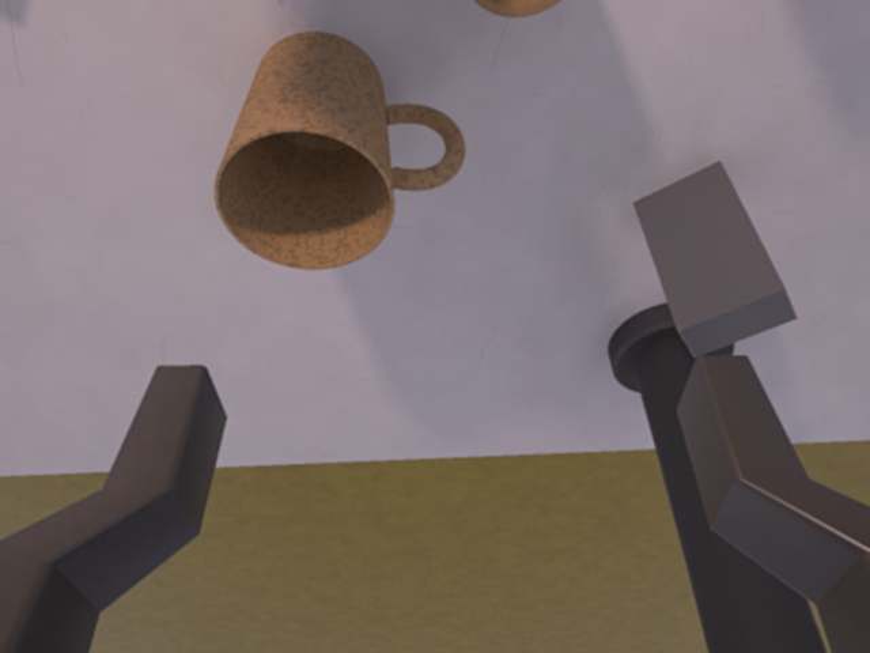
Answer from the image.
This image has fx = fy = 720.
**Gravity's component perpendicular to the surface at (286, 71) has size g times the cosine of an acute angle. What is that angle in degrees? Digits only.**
86

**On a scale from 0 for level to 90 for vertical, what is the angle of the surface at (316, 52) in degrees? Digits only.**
86

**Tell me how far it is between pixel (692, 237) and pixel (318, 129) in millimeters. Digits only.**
224

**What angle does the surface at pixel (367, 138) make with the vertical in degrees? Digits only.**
4

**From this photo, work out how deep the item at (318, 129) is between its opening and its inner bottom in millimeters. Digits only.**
90

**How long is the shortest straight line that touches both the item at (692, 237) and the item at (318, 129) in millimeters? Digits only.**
134

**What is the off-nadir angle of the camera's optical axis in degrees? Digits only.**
48

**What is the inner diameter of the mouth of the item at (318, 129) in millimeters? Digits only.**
76

